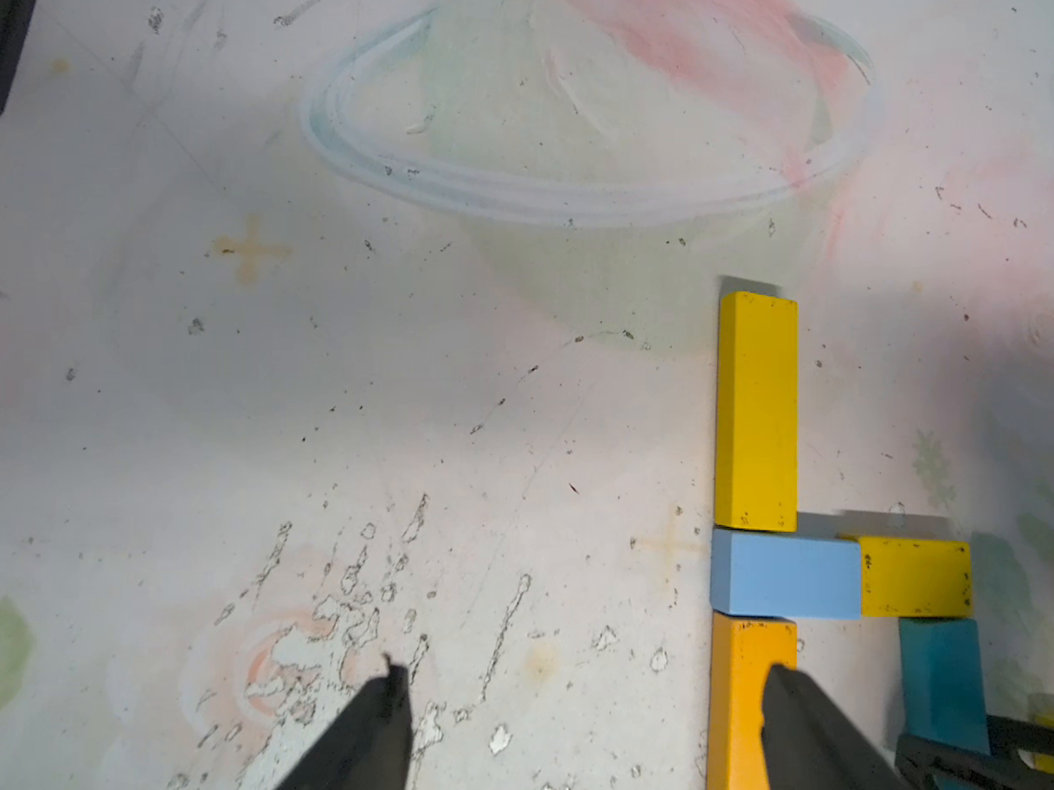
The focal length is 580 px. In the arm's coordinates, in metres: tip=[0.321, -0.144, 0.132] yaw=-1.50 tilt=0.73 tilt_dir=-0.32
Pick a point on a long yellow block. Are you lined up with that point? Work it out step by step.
Long yellow block: at (757, 321)
Where the gripper would land if lowered vertically: (480, 565)
Error right in the image: about 0.108 m
Error up in the image: about 0.088 m
Image right, in the arm's axes = (cos(yaw), sin(yaw)) = (cos(-1.50), sin(-1.50)) = (0.071, -0.997)
Image up, in the arm's axes = (-sin(yaw), cos(yaw)) = (0.997, 0.071)
Move = error right * image right + error up * image up = 0.108 * (0.071, -0.997) + 0.088 * (0.997, 0.071) = (0.095, -0.101) m
New position = tip + move = (0.321, -0.144) + (0.095, -0.101) = (0.416, -0.245) m
Distance to move = sqrt(0.095^2 + (-0.101)^2) = 0.139 m
Lined up (within 0.02 m)? 0.139 >= 0.02, so no
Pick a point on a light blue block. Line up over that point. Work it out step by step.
Light blue block: at (774, 573)
Where the gripper would land if lowered vertically: (480, 565)
Error right in the image: about 0.110 m
Error up in the image: about -0.006 m
Image right, in the arm's axes = (cos(yaw), sin(yaw)) = (cos(-1.50), sin(-1.50)) = (0.071, -0.997)
Image up, in the arm's axes = (-sin(yaw), cos(yaw)) = (0.997, 0.071)
Move = error right * image right + error up * image up = 0.110 * (0.071, -0.997) + (-0.006) * (0.997, 0.071) = (0.002, -0.110) m
New position = tip + move = (0.321, -0.144) + (0.002, -0.110) = (0.323, -0.254) m
Distance to move = sqrt(0.002^2 + (-0.110)^2) = 0.110 m
Lined up before moving (within 0.02 m)? 0.110 >= 0.02, so no
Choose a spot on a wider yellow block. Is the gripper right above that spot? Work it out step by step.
Wider yellow block: at (919, 573)
Where the gripper would land if lowered vertically: (480, 565)
Error right in the image: about 0.181 m
Error up in the image: about -0.009 m
Image right, in the arm's axes = (cos(yaw), sin(yaw)) = (cos(-1.50), sin(-1.50)) = (0.071, -0.997)
Image up, in the arm's axes = (-sin(yaw), cos(yaw)) = (0.997, 0.071)
Move = error right * image right + error up * image up = 0.181 * (0.071, -0.997) + (-0.009) * (0.997, 0.071) = (0.004, -0.181) m
New position = tip + move = (0.321, -0.144) + (0.004, -0.181) = (0.325, -0.325) m
Distance to move = sqrt(0.004^2 + (-0.181)^2) = 0.181 m
Lined up (within 0.02 m)? 0.181 >= 0.02, so no
